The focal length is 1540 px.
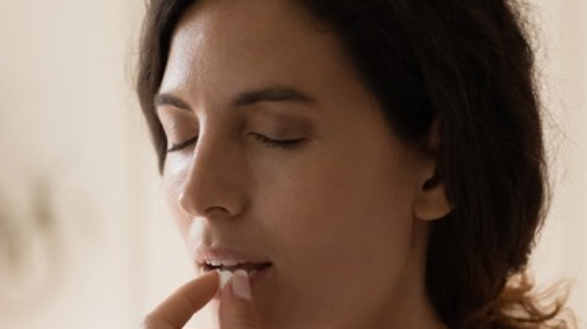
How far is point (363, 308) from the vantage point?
3.91 ft

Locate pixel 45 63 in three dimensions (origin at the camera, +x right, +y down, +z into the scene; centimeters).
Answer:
(-61, -25, 380)

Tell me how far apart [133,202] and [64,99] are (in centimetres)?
32

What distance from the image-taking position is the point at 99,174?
3778 mm

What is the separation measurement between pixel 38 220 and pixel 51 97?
0.31m

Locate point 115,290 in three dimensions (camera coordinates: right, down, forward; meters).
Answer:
(-0.44, 0.31, 3.75)

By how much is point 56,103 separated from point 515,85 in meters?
2.66

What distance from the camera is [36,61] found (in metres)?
3.80

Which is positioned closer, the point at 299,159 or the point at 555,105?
the point at 299,159

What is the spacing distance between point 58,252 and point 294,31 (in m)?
2.71

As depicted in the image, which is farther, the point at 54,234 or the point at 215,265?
the point at 54,234

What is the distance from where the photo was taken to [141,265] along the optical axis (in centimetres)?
374

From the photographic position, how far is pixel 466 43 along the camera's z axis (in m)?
1.20

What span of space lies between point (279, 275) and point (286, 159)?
0.09m

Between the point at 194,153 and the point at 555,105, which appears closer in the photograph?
the point at 194,153

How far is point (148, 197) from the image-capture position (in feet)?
12.2

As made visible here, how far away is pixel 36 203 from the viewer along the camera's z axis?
377 cm

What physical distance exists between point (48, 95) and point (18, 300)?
514 mm

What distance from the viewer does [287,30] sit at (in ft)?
3.79

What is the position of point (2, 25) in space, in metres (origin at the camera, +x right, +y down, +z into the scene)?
(-0.72, -0.35, 3.81)

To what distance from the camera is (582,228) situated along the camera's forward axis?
143 inches
